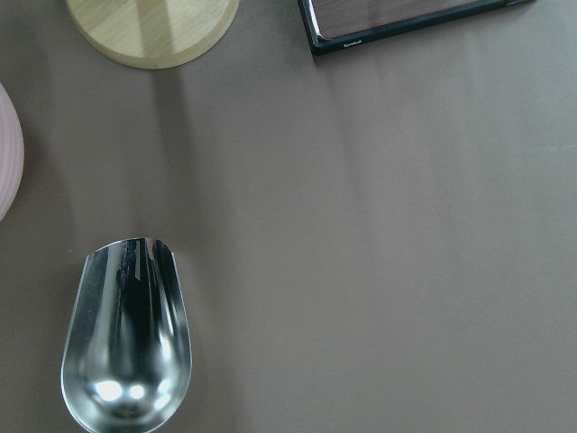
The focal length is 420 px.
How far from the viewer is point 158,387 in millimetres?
320

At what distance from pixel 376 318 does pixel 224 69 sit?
0.25m

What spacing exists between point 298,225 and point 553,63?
26.2 cm

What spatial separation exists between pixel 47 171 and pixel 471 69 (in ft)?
1.23

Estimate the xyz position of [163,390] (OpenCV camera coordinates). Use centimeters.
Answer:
(-9.7, 13.4, 32.0)

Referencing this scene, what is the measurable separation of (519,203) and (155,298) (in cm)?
31.4

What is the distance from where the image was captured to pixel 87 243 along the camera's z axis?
35.1cm

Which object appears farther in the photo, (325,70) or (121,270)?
(325,70)

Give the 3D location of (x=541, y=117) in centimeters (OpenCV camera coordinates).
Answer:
(21.8, -8.4, 35.9)

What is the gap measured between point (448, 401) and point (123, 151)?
34.6cm

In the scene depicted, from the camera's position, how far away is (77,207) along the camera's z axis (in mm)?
352

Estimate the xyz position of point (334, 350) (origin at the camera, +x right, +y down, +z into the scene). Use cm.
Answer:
(3.8, 11.4, 35.0)

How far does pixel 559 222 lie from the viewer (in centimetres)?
35.6

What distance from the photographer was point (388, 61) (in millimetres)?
360

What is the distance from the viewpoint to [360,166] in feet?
1.17

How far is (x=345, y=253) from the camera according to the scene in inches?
13.91

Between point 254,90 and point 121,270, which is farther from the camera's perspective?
point 254,90

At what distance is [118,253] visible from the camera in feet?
1.12

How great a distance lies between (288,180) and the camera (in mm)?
355

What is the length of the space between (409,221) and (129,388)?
260 millimetres
